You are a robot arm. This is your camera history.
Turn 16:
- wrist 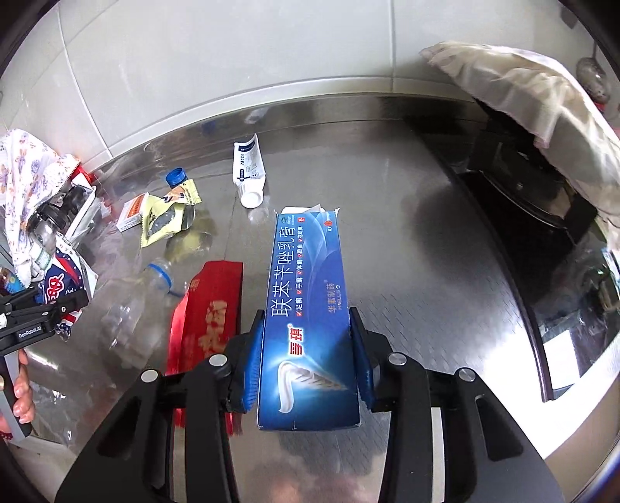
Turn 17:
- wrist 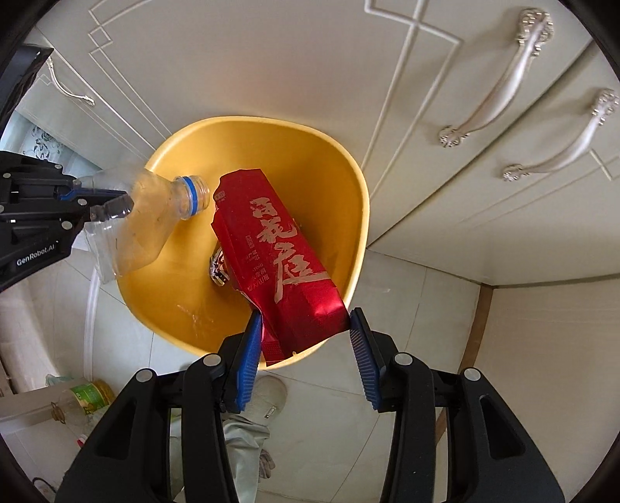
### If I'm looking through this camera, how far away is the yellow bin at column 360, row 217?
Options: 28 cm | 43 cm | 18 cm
18 cm

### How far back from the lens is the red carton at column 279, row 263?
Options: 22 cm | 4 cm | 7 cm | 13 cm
13 cm

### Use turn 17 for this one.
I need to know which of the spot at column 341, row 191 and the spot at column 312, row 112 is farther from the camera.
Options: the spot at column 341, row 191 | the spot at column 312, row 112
the spot at column 341, row 191

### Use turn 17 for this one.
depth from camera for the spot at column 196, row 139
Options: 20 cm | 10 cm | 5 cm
20 cm

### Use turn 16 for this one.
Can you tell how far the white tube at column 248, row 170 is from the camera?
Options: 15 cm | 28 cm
28 cm

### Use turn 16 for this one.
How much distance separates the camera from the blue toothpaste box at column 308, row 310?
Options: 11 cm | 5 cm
11 cm

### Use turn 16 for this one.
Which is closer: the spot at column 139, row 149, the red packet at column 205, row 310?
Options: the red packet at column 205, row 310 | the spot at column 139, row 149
the red packet at column 205, row 310

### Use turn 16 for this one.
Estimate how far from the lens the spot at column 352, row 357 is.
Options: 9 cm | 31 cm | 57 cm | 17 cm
9 cm

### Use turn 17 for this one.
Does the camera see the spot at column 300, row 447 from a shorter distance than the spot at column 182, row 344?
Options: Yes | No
No

